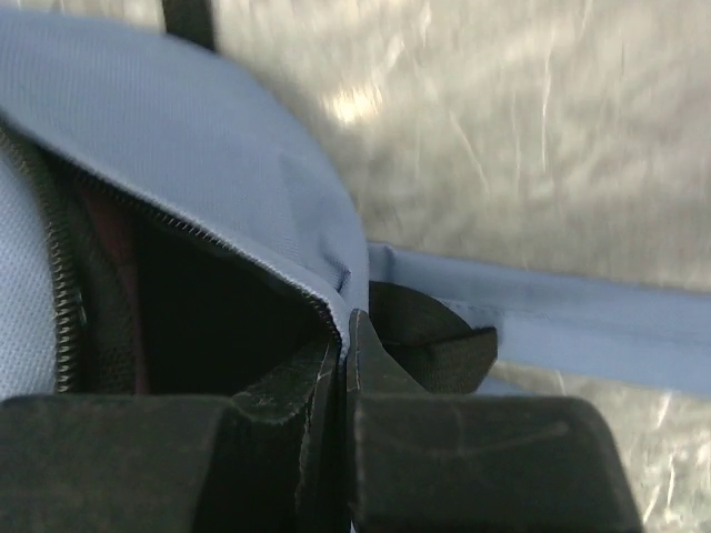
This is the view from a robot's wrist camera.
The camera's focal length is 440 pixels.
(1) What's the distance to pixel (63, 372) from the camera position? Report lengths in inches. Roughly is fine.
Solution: 4 inches.
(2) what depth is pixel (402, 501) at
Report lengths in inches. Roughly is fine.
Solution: 1 inch.
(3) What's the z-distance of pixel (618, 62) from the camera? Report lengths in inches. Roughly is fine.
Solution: 6 inches.
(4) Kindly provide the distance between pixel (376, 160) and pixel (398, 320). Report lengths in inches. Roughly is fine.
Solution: 3 inches.
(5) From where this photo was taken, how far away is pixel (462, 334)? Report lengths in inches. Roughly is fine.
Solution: 7 inches.
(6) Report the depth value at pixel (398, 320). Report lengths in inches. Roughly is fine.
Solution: 7 inches.
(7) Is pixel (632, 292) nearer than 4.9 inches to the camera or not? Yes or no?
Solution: No.
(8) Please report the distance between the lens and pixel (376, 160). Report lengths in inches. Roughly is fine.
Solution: 7 inches.
